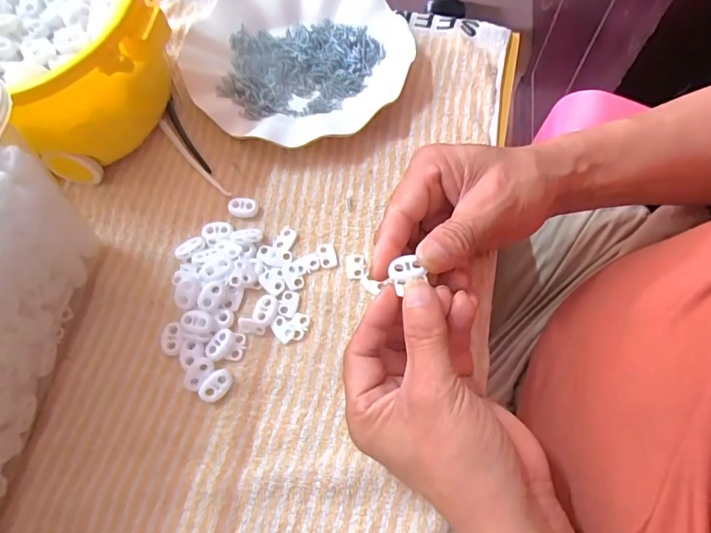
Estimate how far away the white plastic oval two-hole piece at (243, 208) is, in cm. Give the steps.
Edges: (227, 208), (259, 208)
Real size ≈ 2.4 cm
Size in pixels = 259 − 227 = 32 px
Focal length ≈ 470 px
Distance from the camera = focal length × real size / size in pixels = 470 × 2.4 / 32 = 35.2 cm
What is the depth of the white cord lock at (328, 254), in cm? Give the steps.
Edges: (323, 243), (330, 268)
Real size ≈ 1.9 cm
Size in pixels = √((330 − 323)² + (268 − 243)²) = 26 px
Distance from the camera = focal length × real size / size in pixels = 470 × 1.9 / 26 = 34.3 cm
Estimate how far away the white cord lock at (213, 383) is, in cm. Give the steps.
Edges: (202, 400), (229, 372)
Real size ≈ 2.5 cm
Size in pixels = √((229 − 202)² + (400 − 372)²) = 39 px
Distance from the camera = focal length × real size / size in pixels = 470 × 2.5 / 39 = 30.1 cm
